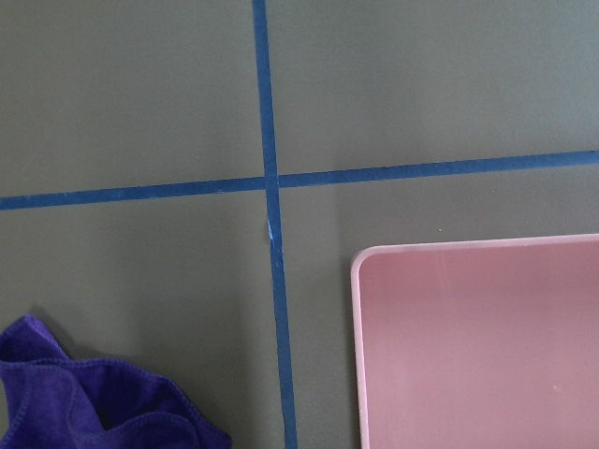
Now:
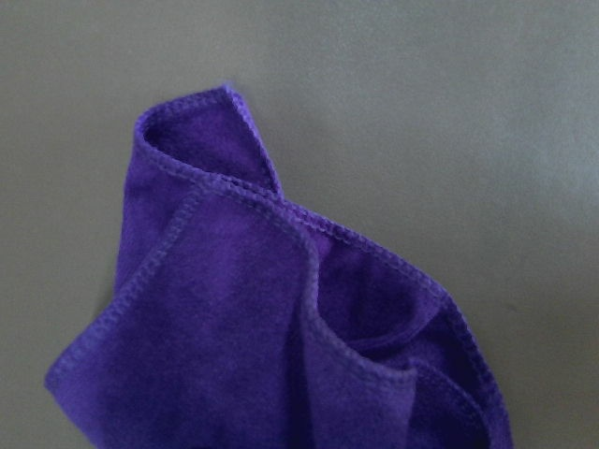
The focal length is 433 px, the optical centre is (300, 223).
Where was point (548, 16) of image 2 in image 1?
[170, 221]
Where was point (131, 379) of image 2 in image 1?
out of view
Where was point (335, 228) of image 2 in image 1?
[103, 361]
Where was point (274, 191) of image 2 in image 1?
[69, 353]
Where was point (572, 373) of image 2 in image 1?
[246, 386]
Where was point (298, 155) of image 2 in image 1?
[76, 330]
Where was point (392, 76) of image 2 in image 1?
[106, 277]
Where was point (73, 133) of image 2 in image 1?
out of view
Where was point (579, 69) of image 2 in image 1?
[194, 240]
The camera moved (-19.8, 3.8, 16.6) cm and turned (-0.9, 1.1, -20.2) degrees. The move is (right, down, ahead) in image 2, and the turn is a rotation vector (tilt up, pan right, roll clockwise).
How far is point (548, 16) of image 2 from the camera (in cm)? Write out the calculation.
Match in image 1: (170, 221)
Lens distortion: small
With the camera's turn undone = (170, 221) rotated by (0.9, -1.1, 20.2) degrees = (171, 168)
Parallax in x = 171 - 548 = -377 px
Pixels from centre = 171 - 300 = -129 px
Depth = (focal length × move right - pixels from centre × move ahead) / parallax = (433 × (-19.8) - (-129) × 16.6) / (-377) = (-8573.4 - (-2141.4)) / (-377) = -6432 / (-377) = 17.1 cm
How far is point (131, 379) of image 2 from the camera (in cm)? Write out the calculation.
Match in image 1: out of view, so can't triangulate
Estimated depth ≈ 15.4 cm
